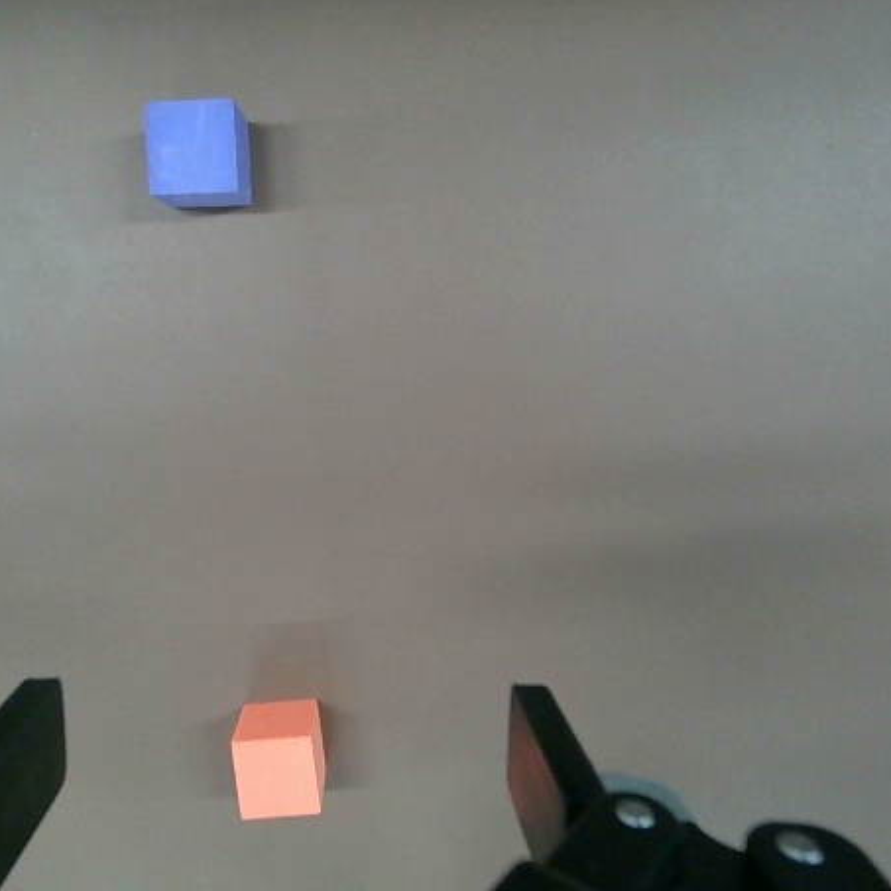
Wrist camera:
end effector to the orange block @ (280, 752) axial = 37.7 centimetres
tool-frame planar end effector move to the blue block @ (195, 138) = 8.3 centimetres left, then 20.6 centimetres up
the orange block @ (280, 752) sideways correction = 3.3 centimetres left
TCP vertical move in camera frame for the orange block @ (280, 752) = down
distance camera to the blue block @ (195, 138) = 50.0 centimetres
